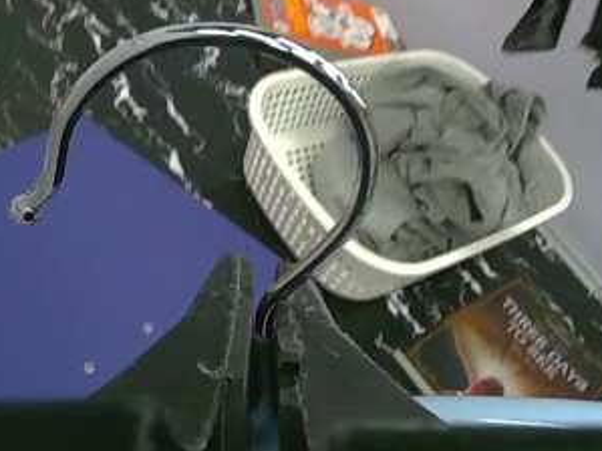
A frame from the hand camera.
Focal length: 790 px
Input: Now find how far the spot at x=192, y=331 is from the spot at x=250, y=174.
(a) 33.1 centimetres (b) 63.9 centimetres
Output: (b) 63.9 centimetres
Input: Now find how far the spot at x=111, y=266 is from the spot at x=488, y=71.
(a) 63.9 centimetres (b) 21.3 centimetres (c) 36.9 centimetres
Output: (a) 63.9 centimetres
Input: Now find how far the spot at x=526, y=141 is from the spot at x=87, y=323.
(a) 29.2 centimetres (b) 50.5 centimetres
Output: (b) 50.5 centimetres
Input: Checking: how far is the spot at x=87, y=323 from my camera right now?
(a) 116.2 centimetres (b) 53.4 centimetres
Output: (b) 53.4 centimetres
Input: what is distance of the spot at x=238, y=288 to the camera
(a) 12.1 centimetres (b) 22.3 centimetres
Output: (a) 12.1 centimetres
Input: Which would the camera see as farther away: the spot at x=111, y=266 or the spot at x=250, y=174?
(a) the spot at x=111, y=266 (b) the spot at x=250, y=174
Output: (b) the spot at x=250, y=174
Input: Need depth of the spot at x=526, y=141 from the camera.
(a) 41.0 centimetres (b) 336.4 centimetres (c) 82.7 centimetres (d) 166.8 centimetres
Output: (c) 82.7 centimetres
